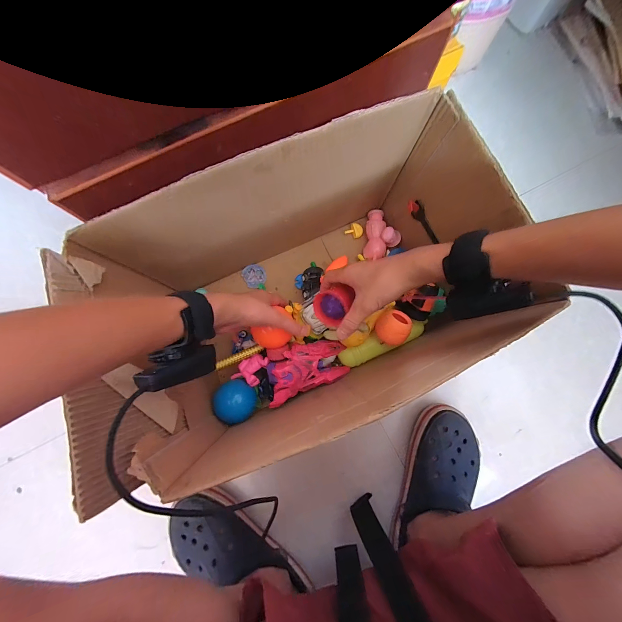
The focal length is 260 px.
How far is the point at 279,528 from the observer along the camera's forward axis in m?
0.420

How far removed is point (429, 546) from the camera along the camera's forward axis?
0.281 m

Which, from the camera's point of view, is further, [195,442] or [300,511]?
[300,511]

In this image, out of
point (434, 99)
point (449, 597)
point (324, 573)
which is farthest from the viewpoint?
point (324, 573)

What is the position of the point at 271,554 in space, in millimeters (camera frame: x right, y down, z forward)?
(-59, 358, 385)

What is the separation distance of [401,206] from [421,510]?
1.545ft

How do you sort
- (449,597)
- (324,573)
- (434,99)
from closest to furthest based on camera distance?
(449,597) → (434,99) → (324,573)

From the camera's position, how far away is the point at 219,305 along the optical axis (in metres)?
0.275

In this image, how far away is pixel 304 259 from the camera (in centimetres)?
50.9

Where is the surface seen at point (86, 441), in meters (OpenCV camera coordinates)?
(-0.201, 0.117, 0.234)

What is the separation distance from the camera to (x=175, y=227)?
1.075 feet

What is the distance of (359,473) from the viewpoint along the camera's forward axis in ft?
1.498

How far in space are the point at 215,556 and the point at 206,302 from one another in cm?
37.6

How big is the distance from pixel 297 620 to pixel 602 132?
101.9 cm

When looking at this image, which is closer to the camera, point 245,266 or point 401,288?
point 401,288

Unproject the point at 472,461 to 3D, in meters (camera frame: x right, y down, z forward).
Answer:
(0.257, 0.239, 0.416)

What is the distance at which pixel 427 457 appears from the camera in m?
0.412

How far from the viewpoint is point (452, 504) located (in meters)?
0.372

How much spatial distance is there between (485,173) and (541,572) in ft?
1.147

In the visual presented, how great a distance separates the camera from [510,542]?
0.693 feet

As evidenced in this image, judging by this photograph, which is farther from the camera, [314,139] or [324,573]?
[324,573]

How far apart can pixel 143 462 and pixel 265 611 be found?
0.496 ft

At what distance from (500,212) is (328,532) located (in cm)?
52.3
